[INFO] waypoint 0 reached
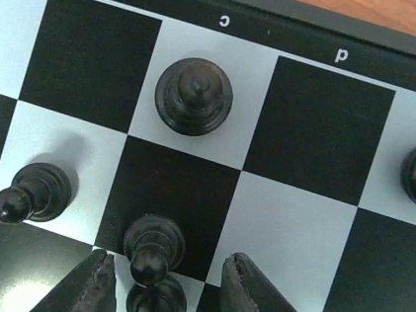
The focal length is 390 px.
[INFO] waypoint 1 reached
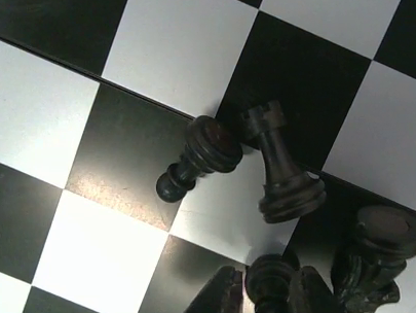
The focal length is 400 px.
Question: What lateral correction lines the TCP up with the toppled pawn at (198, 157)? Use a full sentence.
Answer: With respect to the gripper tips, the lateral displacement of the toppled pawn at (198, 157) is 1.7 centimeters left.

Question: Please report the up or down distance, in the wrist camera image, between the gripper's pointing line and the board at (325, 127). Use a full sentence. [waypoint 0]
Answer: In tool coordinates, the vertical delta from the gripper's pointing axis to the board at (325, 127) is 2.9 centimeters up.

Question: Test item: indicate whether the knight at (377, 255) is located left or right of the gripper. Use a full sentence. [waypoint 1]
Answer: The knight at (377, 255) lies to the gripper's right.

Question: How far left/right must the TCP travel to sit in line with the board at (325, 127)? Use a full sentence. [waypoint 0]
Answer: Lining my fingers up with the board at (325, 127) takes a sideways move of 3.9 centimeters right.

